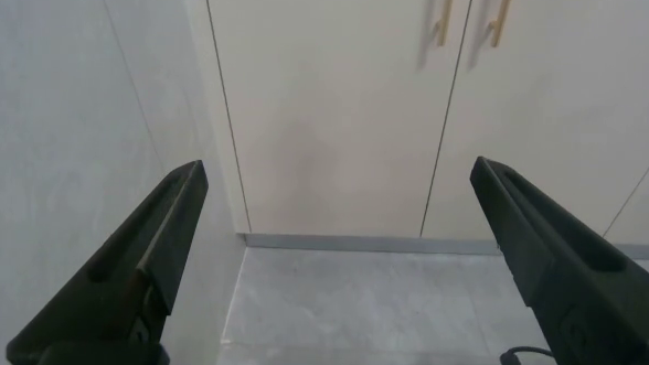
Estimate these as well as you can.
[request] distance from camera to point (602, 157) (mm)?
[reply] 696 mm
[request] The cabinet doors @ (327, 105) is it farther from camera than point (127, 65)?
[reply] yes
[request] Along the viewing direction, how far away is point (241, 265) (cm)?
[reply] 87.4 cm
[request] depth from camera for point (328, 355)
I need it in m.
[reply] 0.729 m
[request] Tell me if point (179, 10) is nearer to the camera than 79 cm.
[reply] yes
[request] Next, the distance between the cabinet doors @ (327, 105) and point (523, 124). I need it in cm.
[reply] 35.7 cm
